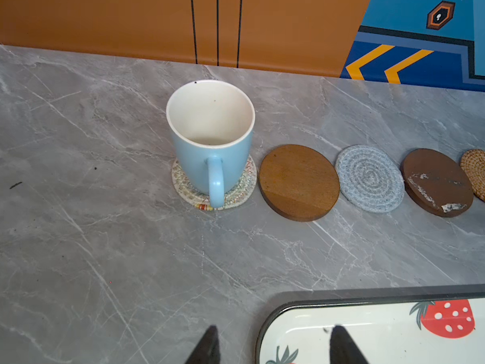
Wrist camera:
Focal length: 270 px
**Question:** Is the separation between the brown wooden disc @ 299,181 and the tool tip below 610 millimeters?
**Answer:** Yes

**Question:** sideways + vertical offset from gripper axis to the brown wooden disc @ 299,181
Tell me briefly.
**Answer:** It's 34 millimeters to the right and 64 millimeters down.

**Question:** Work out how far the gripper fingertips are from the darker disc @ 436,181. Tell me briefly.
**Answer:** About 391 millimeters straight-line.

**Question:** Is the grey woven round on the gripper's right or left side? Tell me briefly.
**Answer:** Right for the grey woven round.

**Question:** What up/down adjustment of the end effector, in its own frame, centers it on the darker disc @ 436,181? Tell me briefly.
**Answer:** Shift 82 millimeters down.

